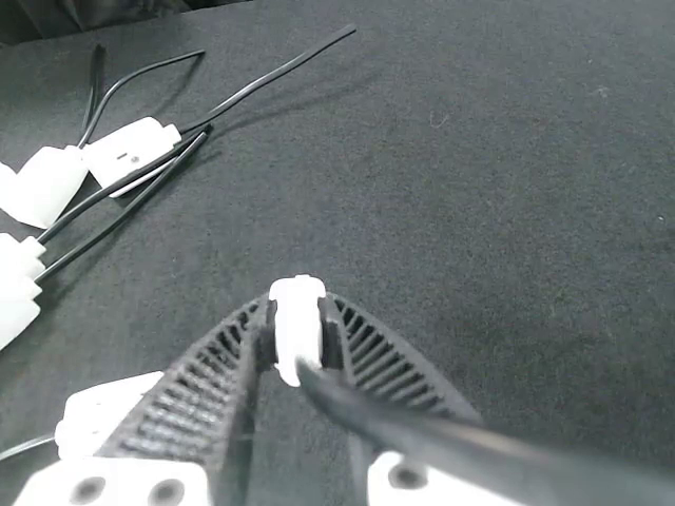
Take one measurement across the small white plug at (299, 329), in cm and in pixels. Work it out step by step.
Real size: about 1.2 cm
Opposite edges: (274, 332), (322, 328)
Size in the image = sqrt((322 - 274)^2 + (332 - 328)^2) = 48 px
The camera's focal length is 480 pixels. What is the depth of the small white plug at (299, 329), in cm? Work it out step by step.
Depth = focal length * real size / size in the image = 480 * 1.2 / 48 = 12.0 cm
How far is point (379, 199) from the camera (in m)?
0.255
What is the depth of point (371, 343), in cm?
11.4
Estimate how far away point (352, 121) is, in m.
0.291
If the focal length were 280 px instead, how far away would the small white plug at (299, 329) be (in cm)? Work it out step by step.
Depth = focal length * real size / size in the image = 280 * 1.2 / 48 = 7.0 cm
